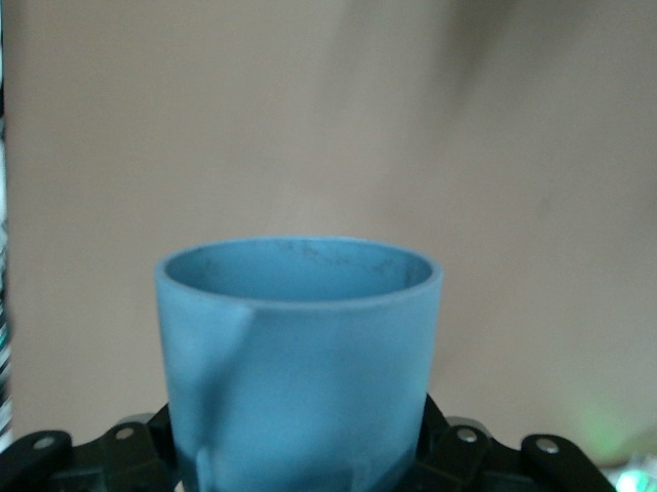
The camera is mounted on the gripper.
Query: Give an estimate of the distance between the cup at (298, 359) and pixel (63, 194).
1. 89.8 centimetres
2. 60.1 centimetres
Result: 2
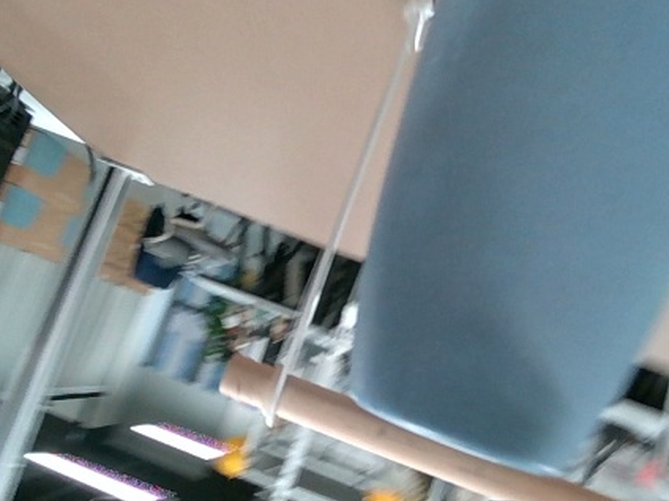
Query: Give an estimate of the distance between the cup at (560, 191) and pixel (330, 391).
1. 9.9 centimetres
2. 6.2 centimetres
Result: 1
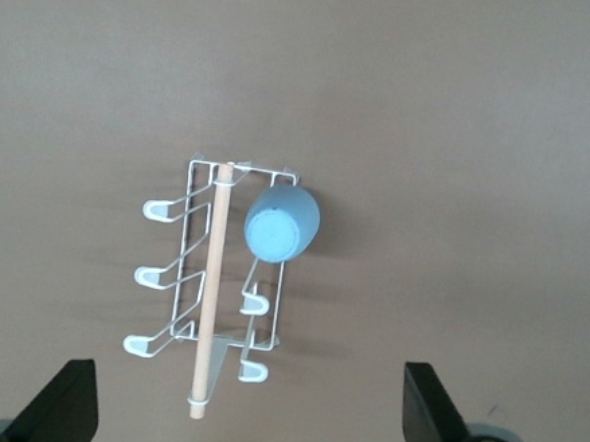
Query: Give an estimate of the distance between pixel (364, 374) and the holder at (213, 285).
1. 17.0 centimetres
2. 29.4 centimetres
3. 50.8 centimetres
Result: 2
